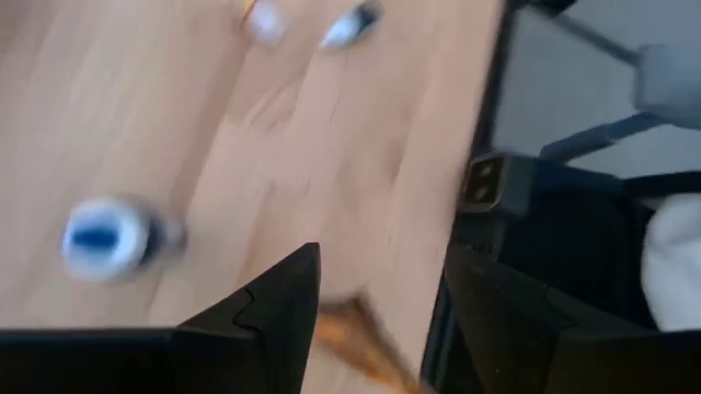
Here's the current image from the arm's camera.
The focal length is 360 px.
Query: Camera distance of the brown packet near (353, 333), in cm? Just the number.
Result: 25.9
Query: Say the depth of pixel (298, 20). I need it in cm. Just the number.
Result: 27.9
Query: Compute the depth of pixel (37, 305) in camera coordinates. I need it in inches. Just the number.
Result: 8.3
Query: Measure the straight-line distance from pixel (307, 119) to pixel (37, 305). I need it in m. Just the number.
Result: 0.208
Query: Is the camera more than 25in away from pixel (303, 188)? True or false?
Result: false
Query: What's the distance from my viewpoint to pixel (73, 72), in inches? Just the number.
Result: 9.1
